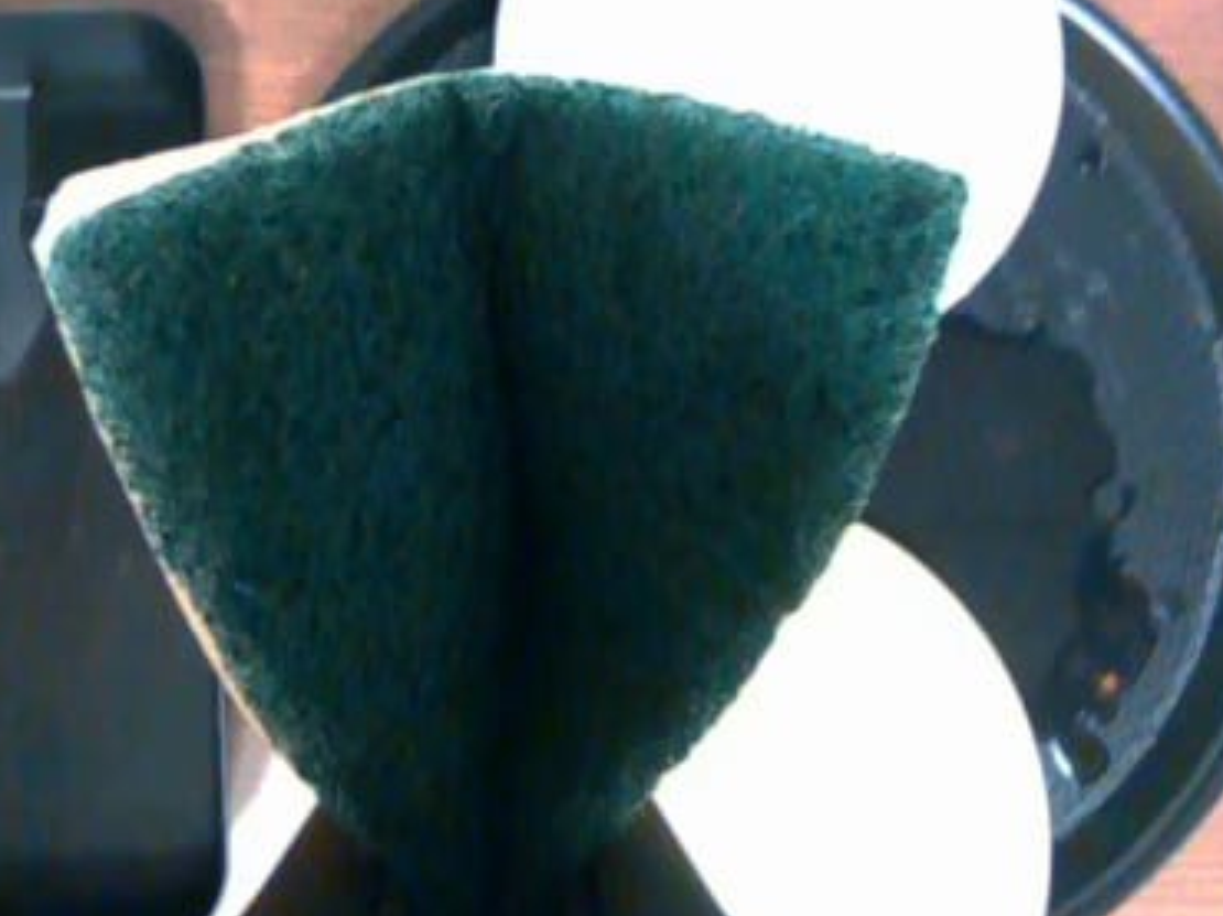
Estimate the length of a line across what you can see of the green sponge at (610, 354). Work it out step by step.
Real size ~ 5.4 cm
Edge pixels: (199, 624), (904, 162)
Apparent size = sqrt((904 - 199)**2 + (624 - 162)**2) = 843 px
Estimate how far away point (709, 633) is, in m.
0.072
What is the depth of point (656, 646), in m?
0.073
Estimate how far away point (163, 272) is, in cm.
6.7
